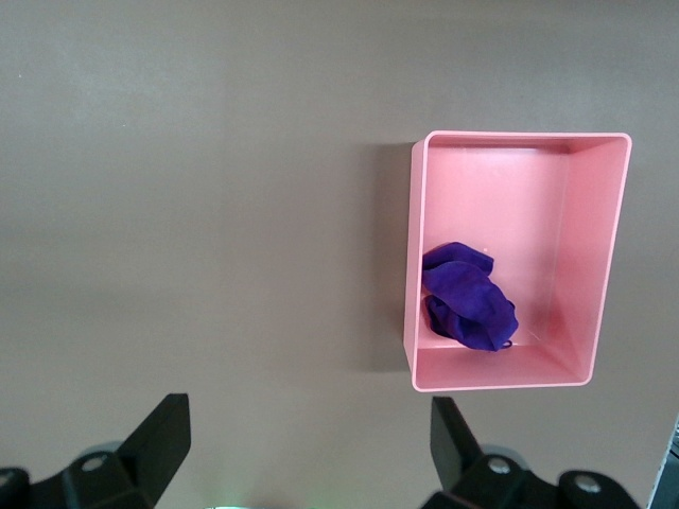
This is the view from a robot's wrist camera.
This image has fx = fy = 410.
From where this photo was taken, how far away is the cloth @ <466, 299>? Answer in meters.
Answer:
~0.551 meters
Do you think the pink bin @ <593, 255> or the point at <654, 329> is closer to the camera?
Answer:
The pink bin @ <593, 255>
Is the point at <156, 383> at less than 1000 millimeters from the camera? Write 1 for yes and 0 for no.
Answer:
1
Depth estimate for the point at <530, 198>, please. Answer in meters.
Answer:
~0.571 meters
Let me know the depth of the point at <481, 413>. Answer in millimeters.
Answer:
~653 millimeters
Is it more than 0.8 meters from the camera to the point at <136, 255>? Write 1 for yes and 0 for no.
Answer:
0
